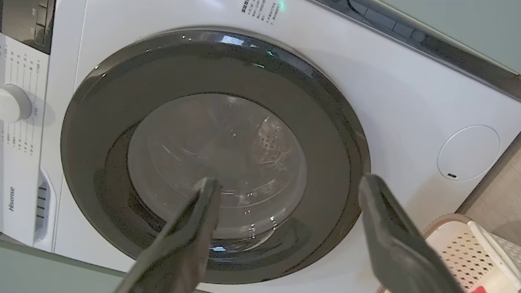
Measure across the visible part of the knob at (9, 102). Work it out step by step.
Physical span ≈ 5.2 cm
Endpoints: (4, 85), (15, 120)
Apparent span = sqrt((15 - 4)^2 + (120 - 85)^2) = 37 px
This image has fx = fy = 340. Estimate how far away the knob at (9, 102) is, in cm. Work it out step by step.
Distance = focal length * physical span / apparent span = 340 * 5.2 / 37 = 47.8 cm
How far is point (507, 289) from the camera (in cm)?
53.8
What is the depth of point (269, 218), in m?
0.656
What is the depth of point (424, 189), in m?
0.631
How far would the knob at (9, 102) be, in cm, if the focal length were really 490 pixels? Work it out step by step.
Distance = focal length * physical span / apparent span = 490 * 5.2 / 37 = 68.9 cm
